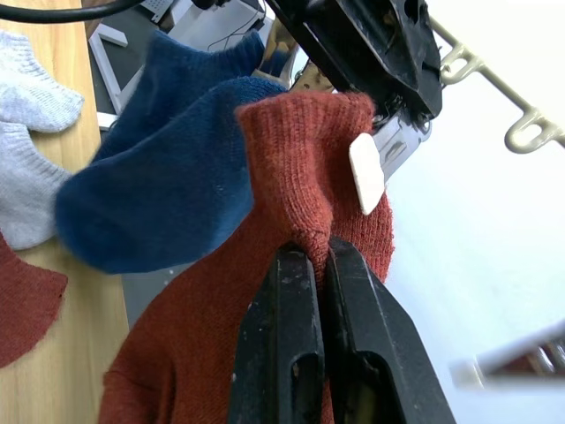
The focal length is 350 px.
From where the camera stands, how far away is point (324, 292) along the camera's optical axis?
0.076 meters

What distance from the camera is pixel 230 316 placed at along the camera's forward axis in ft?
0.345

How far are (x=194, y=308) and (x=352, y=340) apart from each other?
2.86 inches

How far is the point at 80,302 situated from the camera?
0.218 metres

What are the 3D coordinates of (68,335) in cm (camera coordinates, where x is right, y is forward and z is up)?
(-12.8, 20.4, -7.5)

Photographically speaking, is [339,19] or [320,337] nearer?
[320,337]

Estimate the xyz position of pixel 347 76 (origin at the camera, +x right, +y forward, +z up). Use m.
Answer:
(0.021, 0.110, 0.043)

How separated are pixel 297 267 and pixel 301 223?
1.4cm

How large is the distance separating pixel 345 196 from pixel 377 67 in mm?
42

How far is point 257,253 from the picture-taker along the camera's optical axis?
4.03 inches

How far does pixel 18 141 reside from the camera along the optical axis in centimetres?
23.4

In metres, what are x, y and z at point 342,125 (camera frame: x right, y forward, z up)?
(0.017, 0.095, 0.023)

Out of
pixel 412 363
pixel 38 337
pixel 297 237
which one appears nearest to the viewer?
pixel 412 363

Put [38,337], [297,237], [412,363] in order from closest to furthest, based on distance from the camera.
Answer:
[412,363] → [297,237] → [38,337]

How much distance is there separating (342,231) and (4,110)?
0.862 feet

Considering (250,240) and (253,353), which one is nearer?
(253,353)

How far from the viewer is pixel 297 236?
8.4 cm

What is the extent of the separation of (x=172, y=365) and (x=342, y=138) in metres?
0.098

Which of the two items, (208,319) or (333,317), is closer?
(333,317)

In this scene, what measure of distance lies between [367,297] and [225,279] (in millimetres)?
58

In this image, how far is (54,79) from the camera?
28.9 cm

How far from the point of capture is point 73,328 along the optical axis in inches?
8.17

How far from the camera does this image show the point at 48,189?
0.234 m
